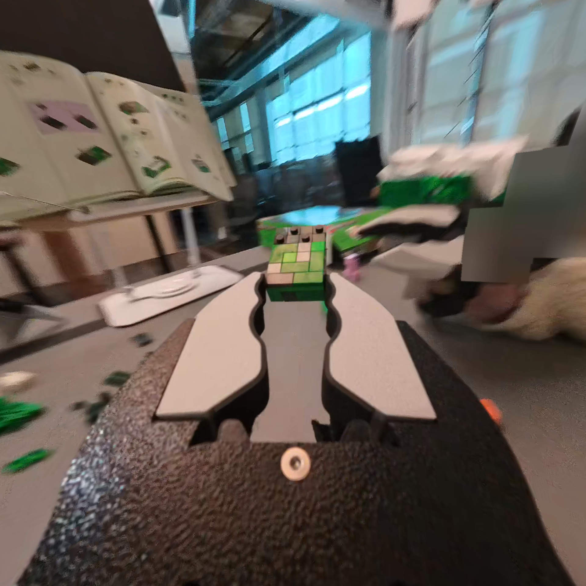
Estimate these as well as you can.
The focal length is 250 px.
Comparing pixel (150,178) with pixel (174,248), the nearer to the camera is pixel (150,178).
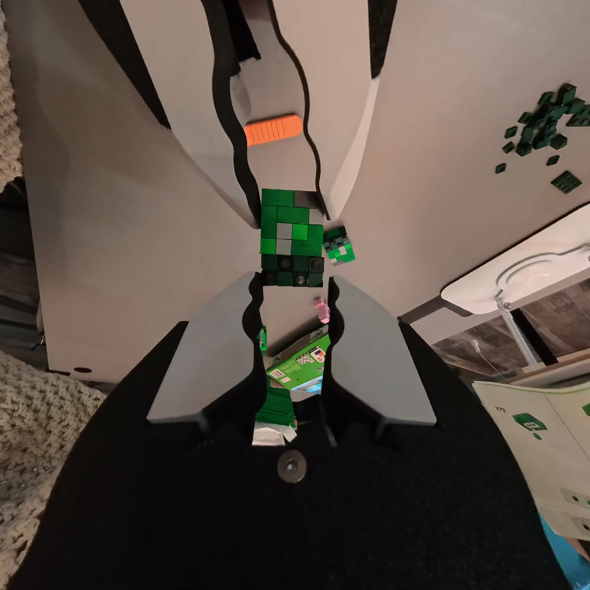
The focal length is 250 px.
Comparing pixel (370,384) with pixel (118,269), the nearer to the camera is pixel (370,384).
